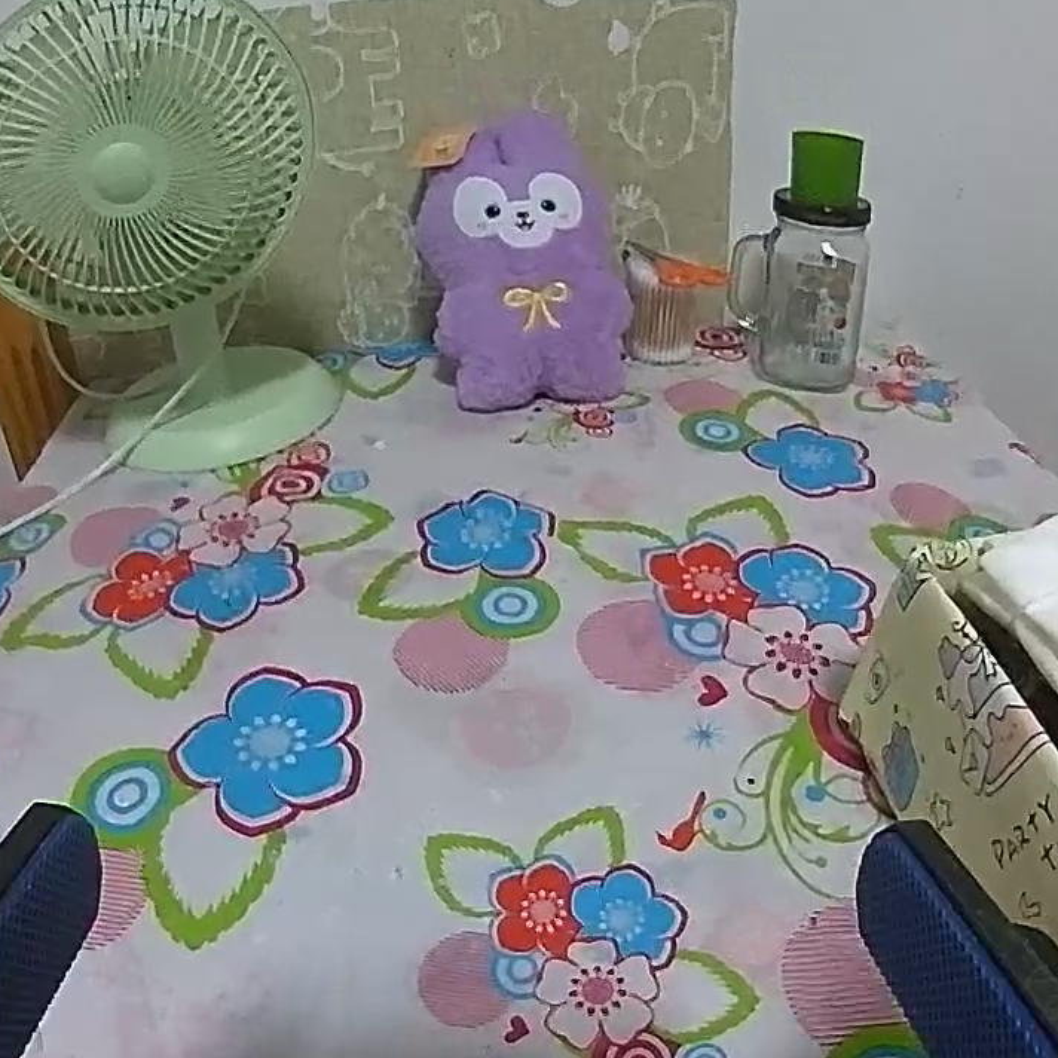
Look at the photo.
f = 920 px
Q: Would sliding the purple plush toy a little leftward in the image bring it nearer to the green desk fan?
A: yes
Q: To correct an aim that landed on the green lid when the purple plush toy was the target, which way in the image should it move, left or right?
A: left
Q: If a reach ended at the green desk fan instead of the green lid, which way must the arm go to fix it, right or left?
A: right
